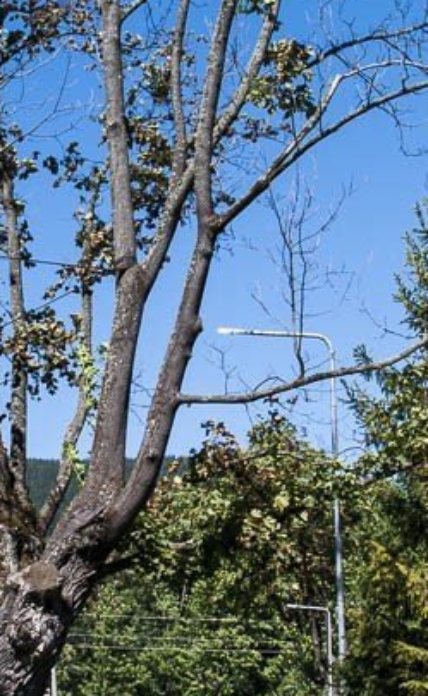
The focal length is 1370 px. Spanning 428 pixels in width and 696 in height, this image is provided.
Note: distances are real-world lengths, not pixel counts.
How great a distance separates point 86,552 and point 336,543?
11.1 meters

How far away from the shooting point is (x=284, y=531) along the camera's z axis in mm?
16319

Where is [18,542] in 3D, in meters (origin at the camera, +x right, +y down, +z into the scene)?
(-2.26, 2.22, 16.13)

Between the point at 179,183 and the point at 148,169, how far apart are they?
2466mm

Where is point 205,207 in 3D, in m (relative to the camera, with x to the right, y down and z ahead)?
(-0.09, -1.46, 14.14)

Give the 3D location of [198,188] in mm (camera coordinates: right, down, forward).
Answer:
(-161, -1666, 14241)

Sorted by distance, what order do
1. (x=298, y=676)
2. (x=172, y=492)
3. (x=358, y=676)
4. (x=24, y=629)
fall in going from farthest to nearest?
(x=298, y=676)
(x=358, y=676)
(x=172, y=492)
(x=24, y=629)

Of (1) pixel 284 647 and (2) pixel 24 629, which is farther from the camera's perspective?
(1) pixel 284 647

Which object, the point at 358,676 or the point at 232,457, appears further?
the point at 358,676

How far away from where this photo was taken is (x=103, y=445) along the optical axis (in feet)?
44.7

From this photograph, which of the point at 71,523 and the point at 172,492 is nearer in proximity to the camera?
the point at 71,523

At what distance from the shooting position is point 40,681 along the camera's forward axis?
1378 cm

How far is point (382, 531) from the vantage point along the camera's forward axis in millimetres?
21344

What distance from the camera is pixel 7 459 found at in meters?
15.6

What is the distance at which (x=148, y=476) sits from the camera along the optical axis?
44.4 feet

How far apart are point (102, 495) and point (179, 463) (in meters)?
2.26

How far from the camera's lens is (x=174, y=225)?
1451 centimetres

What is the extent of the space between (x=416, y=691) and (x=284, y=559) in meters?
3.37

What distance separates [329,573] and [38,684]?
526 inches

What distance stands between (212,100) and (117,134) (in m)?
1.15

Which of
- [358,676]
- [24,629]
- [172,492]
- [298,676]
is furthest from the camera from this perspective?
[298,676]

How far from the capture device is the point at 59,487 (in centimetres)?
1609

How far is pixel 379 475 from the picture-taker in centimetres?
1503
